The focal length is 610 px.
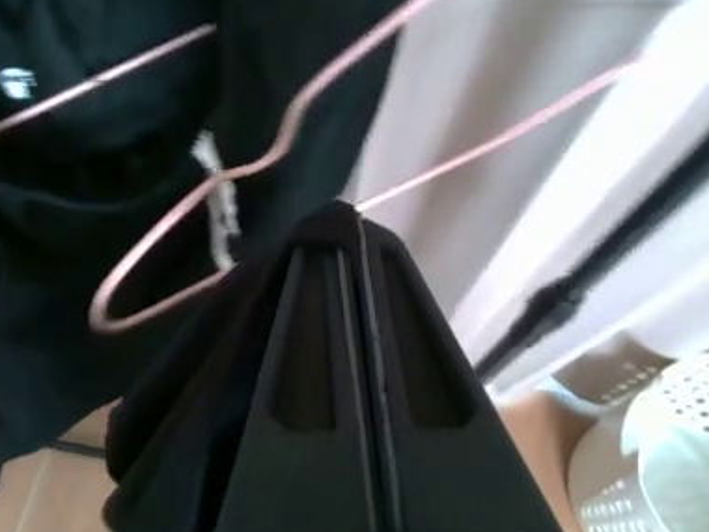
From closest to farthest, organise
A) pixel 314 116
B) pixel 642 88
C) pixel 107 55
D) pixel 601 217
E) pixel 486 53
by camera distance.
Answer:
pixel 107 55, pixel 314 116, pixel 642 88, pixel 486 53, pixel 601 217

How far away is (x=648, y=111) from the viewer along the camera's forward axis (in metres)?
0.64

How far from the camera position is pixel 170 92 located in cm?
37.7

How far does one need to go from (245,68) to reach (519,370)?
3.126 ft

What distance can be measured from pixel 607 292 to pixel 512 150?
0.33 metres

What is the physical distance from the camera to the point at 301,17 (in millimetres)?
377

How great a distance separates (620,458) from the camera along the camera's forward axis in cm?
100.5

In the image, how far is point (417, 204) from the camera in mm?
859

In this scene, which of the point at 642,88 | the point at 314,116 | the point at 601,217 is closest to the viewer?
the point at 314,116

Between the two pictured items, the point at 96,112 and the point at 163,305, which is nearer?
the point at 96,112

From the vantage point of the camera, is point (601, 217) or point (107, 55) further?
point (601, 217)

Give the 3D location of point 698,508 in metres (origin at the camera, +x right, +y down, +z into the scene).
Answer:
(0.676, 0.478, 1.243)

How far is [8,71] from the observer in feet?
1.02

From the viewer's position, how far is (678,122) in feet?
2.11

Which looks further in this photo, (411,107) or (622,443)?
(622,443)

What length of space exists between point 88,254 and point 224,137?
120mm

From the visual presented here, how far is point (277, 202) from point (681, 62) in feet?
1.11

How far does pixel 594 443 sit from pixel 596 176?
24.61 inches

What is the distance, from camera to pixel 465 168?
0.74 m

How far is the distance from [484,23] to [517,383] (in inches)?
32.12

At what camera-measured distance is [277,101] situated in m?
0.41

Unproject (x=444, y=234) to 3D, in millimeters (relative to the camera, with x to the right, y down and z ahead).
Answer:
(125, -44, 859)

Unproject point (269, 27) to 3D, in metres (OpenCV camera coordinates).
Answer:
(-0.051, -0.144, 0.361)
